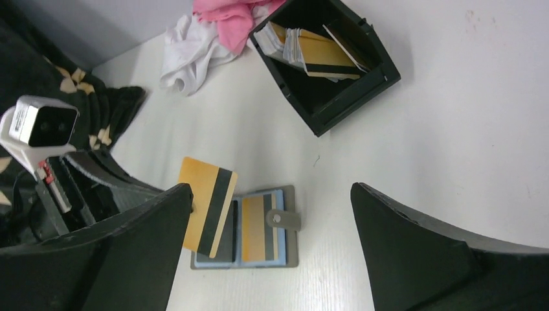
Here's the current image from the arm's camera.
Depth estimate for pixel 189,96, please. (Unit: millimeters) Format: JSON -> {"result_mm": 563}
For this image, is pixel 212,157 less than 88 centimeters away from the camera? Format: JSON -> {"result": true}
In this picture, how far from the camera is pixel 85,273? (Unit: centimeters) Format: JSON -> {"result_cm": 6.8}
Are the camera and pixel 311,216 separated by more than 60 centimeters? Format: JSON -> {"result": false}
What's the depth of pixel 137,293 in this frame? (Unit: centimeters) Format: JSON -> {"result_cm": 9.3}
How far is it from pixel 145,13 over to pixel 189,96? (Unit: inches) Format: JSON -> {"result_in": 10.4}
